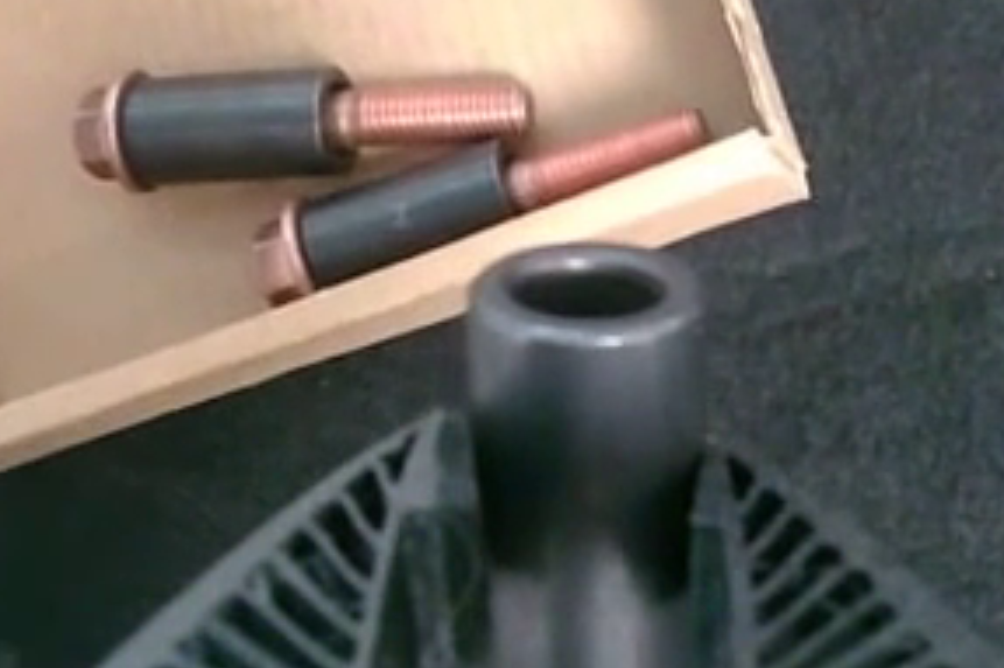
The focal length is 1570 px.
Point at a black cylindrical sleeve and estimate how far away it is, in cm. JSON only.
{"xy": [582, 372], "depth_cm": 11.9}
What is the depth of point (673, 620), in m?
0.13
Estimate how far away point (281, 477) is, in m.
0.27
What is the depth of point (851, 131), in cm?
25.0
